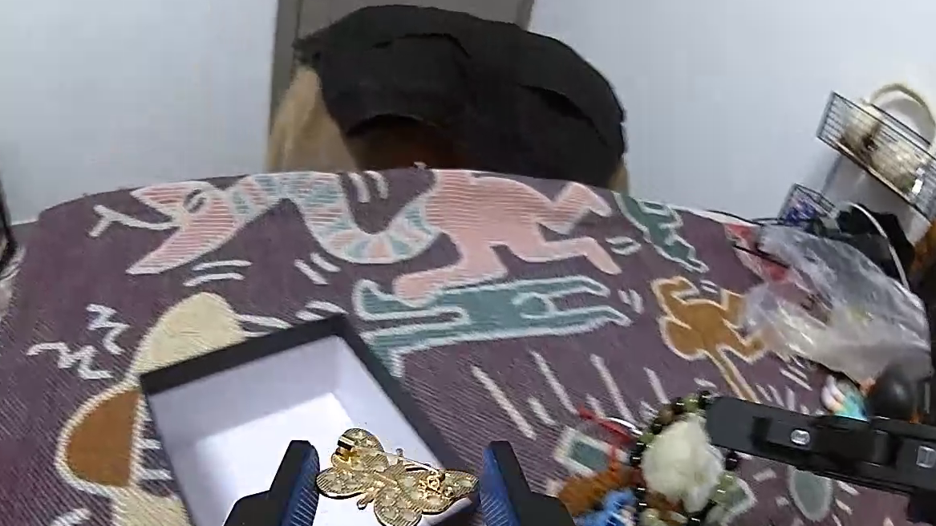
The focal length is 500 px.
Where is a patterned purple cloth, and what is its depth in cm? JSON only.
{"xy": [473, 282], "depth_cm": 37.9}
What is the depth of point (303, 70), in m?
0.585
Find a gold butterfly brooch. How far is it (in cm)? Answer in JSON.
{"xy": [393, 484], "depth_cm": 12.4}
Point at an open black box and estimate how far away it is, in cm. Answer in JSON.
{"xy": [265, 410], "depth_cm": 25.2}
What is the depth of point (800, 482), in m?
0.266
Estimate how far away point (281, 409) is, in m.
0.259
